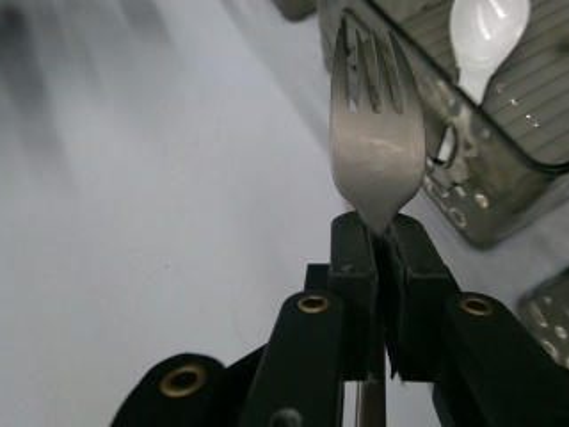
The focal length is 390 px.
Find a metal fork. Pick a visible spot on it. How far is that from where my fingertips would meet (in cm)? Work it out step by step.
Where the fingertips would meet: at (364, 236), depth ≈ 11.2 cm
Metal fork: at (377, 137), depth ≈ 10.0 cm
Ahead = object depth − fingertip depth = 10.0 − 11.2 = -1.2 cm
Right of the fingertips ≈ 0.3 cm
Down from the fingertips ≈ -2.6 cm
Distance = √(ahead² + right² + down²) = √((-1.2)² + 0.3² + (-2.6)²) = 2.9 cm
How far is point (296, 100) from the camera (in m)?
0.228
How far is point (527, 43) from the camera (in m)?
0.234
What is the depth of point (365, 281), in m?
0.073
